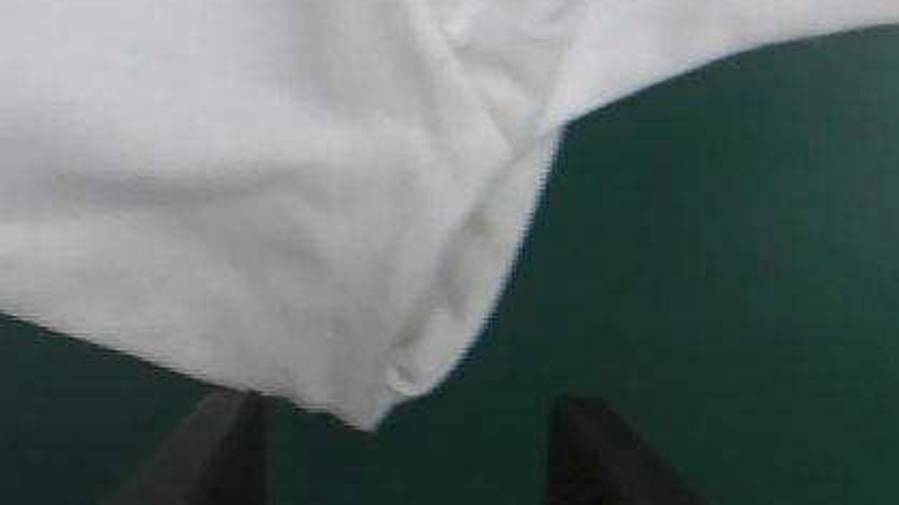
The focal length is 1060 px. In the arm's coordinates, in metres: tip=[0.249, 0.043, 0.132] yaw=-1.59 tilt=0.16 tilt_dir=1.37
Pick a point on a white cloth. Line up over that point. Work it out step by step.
White cloth: pixel (177, 48)
Where the gripper would land: (452, 295)
Error right in the image ~ -0.045 m
Error up in the image ~ 0.037 m
Image right, in the arm's axes = (cos(yaw), sin(yaw)) = (cos(-1.59), sin(-1.59)) = (-0.019, -1.000)
Image up, in the arm's axes = (-sin(yaw), cos(yaw)) = (1.000, -0.019)
Move = error right * image right + error up * image up = -0.045 * (-0.019, -1.000) + 0.037 * (1.000, -0.019) = (0.038, 0.044) m
New position = tip + move = (0.249, 0.043) + (0.038, 0.044) = (0.287, 0.087) m
Distance to move = sqrt(0.038**2 + 0.044**2) = 0.058 m
Lined up before moving (within 0.02 m)? 0.058 >= 0.02, so no
